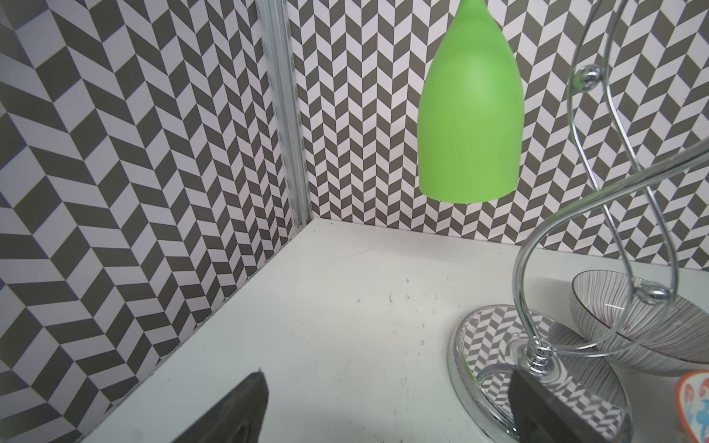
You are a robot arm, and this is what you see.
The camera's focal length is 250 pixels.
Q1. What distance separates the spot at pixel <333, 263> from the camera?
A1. About 0.402 m from the camera.

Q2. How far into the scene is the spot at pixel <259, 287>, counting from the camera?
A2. That's 0.348 m.

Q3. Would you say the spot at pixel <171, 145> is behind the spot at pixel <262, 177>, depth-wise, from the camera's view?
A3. No

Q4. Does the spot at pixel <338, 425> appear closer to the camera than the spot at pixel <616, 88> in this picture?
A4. Yes

